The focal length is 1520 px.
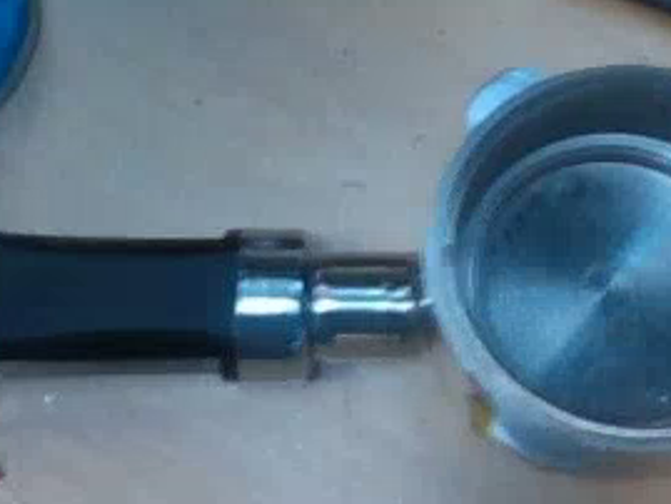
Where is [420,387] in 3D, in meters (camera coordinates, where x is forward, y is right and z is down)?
(0.267, 0.015, 0.024)

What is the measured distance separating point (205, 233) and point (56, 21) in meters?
0.052

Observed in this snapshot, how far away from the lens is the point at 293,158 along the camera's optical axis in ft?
0.914

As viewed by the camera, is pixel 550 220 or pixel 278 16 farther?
pixel 278 16

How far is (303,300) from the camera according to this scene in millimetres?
249

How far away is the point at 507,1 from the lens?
0.282 metres

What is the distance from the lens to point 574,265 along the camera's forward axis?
248 mm

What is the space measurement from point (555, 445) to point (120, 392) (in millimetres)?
80

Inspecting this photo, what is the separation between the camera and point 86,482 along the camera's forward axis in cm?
26.8

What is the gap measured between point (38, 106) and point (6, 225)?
0.024 metres

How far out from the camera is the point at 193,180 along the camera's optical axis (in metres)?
0.279

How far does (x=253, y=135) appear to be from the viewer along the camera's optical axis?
0.280m

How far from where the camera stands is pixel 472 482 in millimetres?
262

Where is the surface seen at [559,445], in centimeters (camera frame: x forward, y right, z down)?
(23.1, 3.3, 2.9)

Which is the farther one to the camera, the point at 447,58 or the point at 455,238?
the point at 447,58

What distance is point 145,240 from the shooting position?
10.08 inches

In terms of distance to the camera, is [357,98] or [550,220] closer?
[550,220]

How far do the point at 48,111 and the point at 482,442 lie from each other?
0.101 metres

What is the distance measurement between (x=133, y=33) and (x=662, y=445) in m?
0.128

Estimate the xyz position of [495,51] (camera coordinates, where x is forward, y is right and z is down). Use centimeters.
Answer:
(28.0, 2.9, -3.6)
